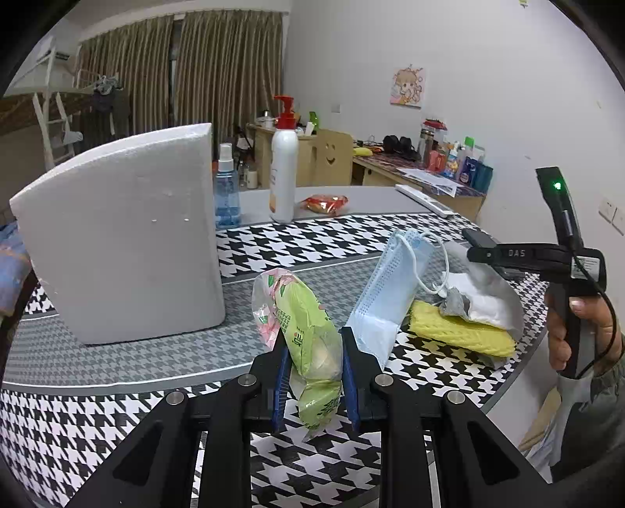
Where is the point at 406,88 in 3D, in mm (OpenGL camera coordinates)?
(610, 1226, -1174)

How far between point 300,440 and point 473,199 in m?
1.161

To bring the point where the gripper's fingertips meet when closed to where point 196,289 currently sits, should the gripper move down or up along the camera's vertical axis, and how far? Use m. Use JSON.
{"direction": "up", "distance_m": 0.022}

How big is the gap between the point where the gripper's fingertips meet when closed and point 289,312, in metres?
0.031

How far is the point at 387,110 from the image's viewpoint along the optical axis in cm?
139.8

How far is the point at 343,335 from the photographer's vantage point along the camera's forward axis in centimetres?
11.0

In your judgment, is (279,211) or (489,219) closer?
(279,211)

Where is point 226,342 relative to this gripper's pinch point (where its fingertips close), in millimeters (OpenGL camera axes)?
(-75, -26, -60)

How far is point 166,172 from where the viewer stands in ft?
0.361

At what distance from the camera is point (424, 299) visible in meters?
0.260

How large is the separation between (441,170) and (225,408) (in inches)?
53.53

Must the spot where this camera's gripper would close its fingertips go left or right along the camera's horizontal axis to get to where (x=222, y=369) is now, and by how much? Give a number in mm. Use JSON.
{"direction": "left", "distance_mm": 72}

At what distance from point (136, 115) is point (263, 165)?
7.276 ft

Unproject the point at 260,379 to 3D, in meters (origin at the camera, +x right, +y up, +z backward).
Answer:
(-0.020, -0.039, -0.081)

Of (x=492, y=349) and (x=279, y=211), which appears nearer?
(x=492, y=349)

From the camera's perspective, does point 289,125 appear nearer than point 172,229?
No

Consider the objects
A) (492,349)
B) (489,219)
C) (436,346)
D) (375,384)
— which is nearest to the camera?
(375,384)

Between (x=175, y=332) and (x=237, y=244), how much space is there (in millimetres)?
161

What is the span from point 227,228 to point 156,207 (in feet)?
0.762

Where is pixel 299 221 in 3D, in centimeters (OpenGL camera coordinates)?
(-2.5, 8.1, -38.4)

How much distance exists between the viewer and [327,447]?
0.130 meters

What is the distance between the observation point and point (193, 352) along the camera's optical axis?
0.177m

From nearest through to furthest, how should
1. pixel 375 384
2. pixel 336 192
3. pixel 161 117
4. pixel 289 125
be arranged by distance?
pixel 375 384 → pixel 289 125 → pixel 336 192 → pixel 161 117

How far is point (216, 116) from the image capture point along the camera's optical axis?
2764mm

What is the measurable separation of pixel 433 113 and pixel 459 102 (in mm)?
214

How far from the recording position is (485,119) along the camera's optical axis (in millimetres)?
810

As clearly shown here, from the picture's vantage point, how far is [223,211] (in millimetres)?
333
